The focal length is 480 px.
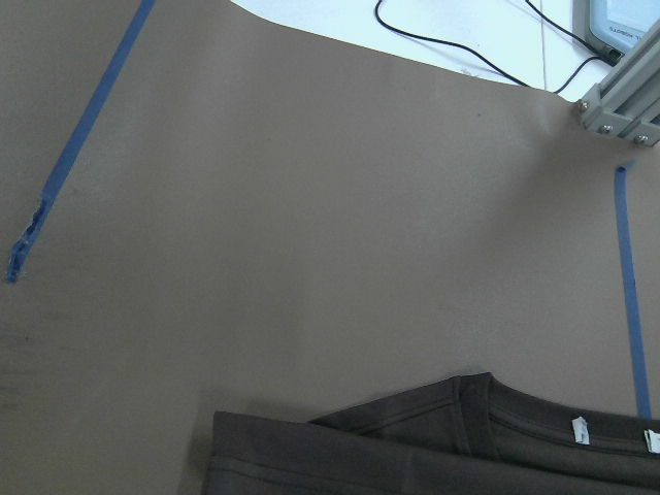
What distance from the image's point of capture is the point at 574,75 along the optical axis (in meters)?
0.585

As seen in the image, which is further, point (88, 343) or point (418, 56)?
point (418, 56)

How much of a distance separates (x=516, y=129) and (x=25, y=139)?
1.177 feet

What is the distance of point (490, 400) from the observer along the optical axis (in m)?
0.289

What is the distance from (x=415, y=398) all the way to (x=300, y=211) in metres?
0.139

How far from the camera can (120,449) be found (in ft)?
0.811

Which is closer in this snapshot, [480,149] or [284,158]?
[284,158]

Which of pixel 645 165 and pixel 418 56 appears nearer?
pixel 645 165

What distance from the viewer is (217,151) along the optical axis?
0.332 metres

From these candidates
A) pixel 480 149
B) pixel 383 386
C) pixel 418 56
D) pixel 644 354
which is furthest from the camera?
pixel 418 56

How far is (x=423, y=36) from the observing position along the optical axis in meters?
0.566

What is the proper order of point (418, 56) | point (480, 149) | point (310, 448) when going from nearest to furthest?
1. point (310, 448)
2. point (480, 149)
3. point (418, 56)

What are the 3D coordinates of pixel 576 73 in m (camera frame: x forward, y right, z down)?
(0.587, 0.302, -0.217)

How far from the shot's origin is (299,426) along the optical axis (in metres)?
0.266

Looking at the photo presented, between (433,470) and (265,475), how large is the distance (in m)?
0.093

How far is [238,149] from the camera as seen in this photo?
1.102 feet

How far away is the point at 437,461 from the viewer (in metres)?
0.269

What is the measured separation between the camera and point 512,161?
1.230 feet

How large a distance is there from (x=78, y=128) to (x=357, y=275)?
8.29 inches

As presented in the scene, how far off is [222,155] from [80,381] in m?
0.166

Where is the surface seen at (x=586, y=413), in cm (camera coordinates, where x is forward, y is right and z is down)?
(29.8, 15.9, 10.1)

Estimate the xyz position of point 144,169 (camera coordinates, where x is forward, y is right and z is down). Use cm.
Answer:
(31.7, -12.2, -5.3)

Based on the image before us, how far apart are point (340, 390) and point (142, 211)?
0.543ft
